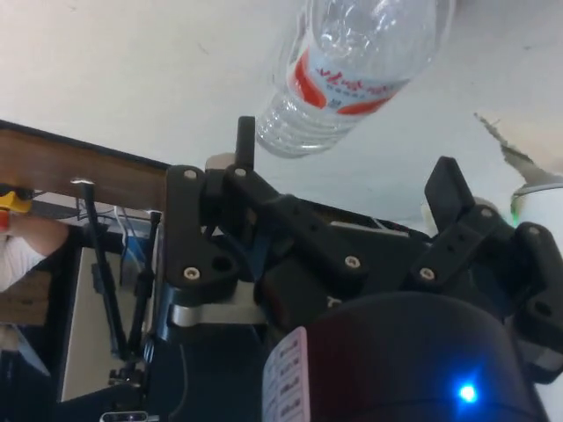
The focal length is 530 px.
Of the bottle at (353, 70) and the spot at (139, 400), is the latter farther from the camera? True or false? True.
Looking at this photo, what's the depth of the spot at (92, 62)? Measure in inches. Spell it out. Sixteen inches.
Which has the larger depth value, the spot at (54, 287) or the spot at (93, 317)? The spot at (54, 287).
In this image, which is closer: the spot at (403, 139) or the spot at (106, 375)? The spot at (403, 139).
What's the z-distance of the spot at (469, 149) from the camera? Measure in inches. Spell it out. Twenty inches.
